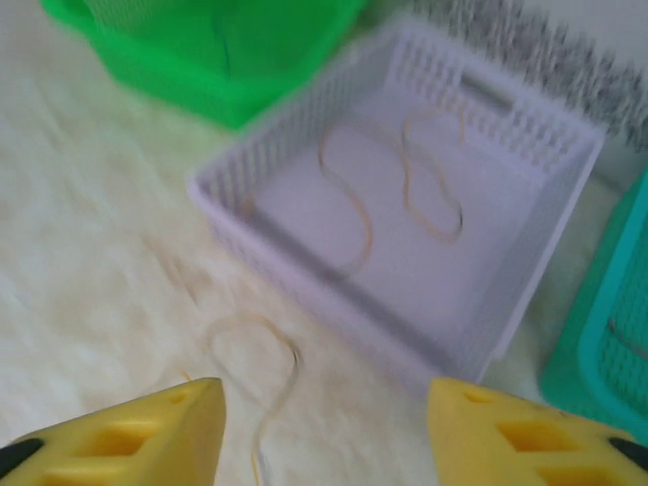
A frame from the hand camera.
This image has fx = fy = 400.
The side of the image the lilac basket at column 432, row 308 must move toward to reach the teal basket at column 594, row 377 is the right.
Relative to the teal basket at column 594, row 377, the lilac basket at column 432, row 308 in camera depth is farther.
